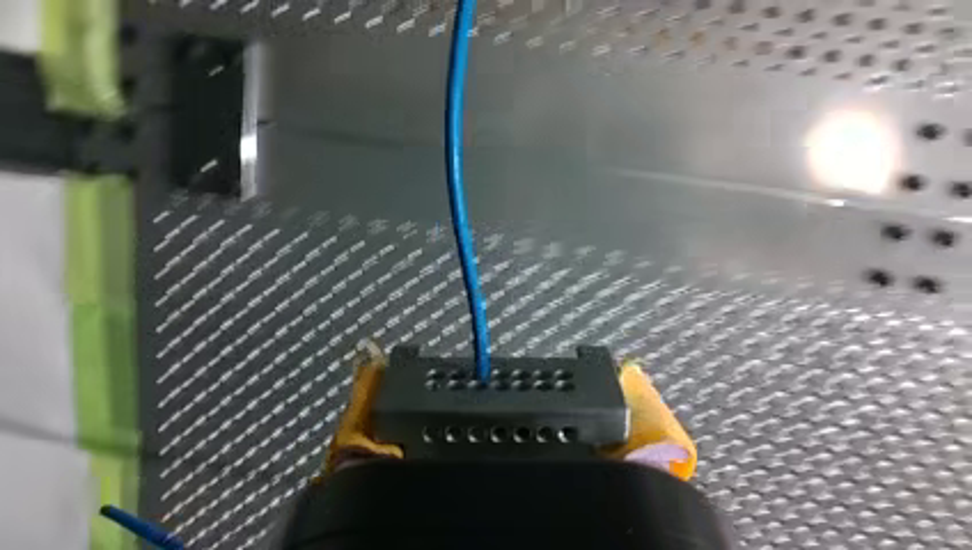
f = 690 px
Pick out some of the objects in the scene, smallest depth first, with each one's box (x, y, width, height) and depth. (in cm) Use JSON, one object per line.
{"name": "perforated metal panel", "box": [131, 0, 841, 548], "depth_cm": 43.6}
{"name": "green tape", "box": [39, 0, 85, 119], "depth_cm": 45.0}
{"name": "green tape", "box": [66, 176, 74, 374], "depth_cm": 48.3}

